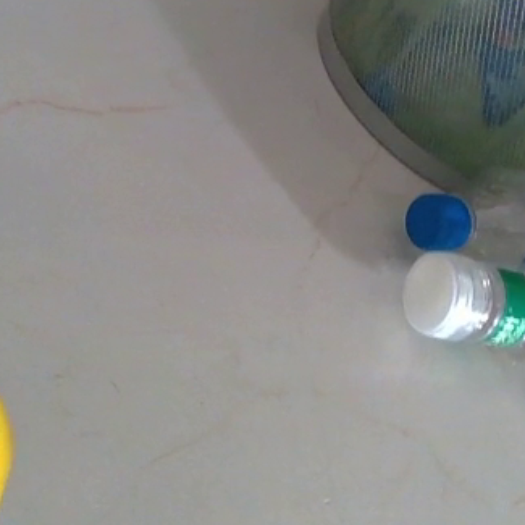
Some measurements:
<question>If this photo were mirrored left-to-right, would the blue cap at (x=440, y=218) appear on the right or left of the blue-capped bottle at (x=522, y=215)?</question>
<answer>Right.</answer>
<question>Suppose the blue cap at (x=440, y=218) is moved to where the blue-capped bottle at (x=522, y=215) now sits. Which way does it go in the image, right or left?</question>
<answer>Right.</answer>
